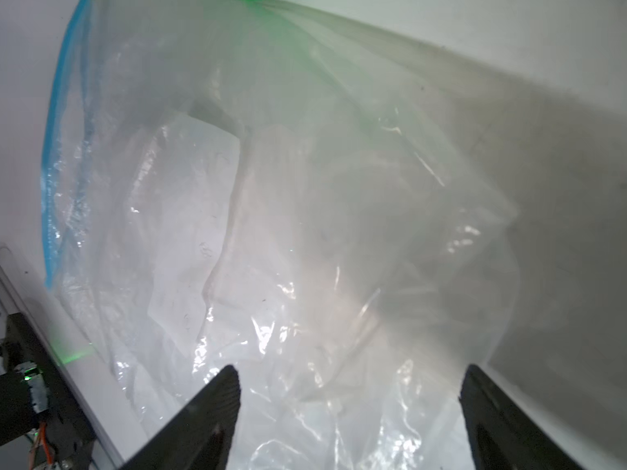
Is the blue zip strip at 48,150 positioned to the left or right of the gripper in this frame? left
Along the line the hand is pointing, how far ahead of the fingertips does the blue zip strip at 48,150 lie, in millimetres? 208 mm
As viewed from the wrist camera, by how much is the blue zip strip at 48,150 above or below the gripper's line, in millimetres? up by 26 mm
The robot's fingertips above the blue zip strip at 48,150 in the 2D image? no
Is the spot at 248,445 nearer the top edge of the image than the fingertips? no
